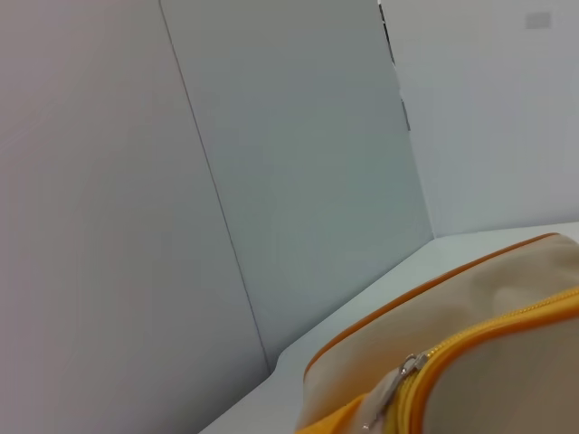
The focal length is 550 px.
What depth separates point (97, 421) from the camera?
42.5cm

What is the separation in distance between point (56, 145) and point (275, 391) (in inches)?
10.85

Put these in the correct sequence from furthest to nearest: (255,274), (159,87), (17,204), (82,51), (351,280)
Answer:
1. (351,280)
2. (255,274)
3. (159,87)
4. (82,51)
5. (17,204)

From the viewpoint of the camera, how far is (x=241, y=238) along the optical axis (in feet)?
1.825

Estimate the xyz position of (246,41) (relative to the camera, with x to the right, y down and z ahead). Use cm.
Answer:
(-3.9, -18.9, 58.4)

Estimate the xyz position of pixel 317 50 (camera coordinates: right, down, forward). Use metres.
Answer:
(0.041, -0.206, 0.671)

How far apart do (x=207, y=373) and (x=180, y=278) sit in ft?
0.304

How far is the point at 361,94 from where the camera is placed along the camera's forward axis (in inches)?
28.87

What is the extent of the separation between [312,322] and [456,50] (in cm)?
41.8

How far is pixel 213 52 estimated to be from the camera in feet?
1.804

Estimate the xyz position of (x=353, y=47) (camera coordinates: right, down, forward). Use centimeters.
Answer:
(9.1, -22.6, 72.6)

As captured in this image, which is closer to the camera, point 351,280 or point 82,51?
point 82,51

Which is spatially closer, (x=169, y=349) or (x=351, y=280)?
(x=169, y=349)

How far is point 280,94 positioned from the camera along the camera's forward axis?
2.025 ft

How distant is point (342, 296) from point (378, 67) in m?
0.326

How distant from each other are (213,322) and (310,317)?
14.4 cm

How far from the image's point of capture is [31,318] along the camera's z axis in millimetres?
397

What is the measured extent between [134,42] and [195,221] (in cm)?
16.6

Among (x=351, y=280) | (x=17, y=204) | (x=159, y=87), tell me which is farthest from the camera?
(x=351, y=280)

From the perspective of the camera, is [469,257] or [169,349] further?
[469,257]

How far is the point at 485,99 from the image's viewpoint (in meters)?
0.750

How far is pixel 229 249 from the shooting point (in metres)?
0.540

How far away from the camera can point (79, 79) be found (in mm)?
440
